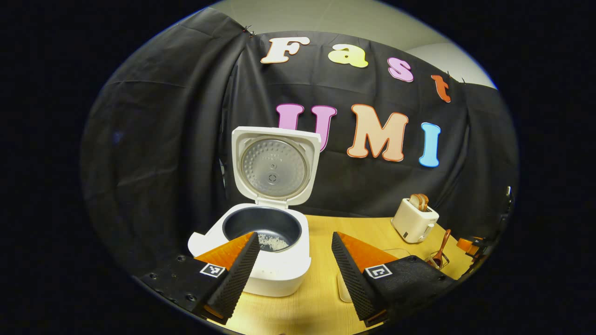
(1) How far into the scene is the point at (268, 123), counting from the camera in centimeters? Answer in a sentence.
Solution: In camera coordinates, the point at (268, 123) has a depth of 71.0 centimetres.
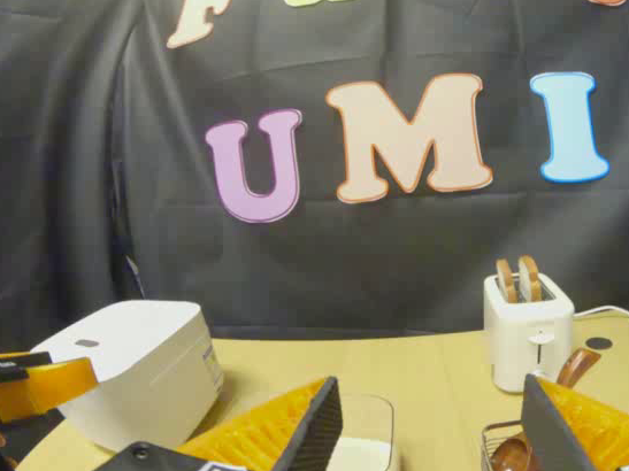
(2) How far into the scene is the point at (583, 103), counting from the camera in centimeters? Answer in a sentence.
Solution: In camera coordinates, the point at (583, 103) has a depth of 64.1 centimetres.
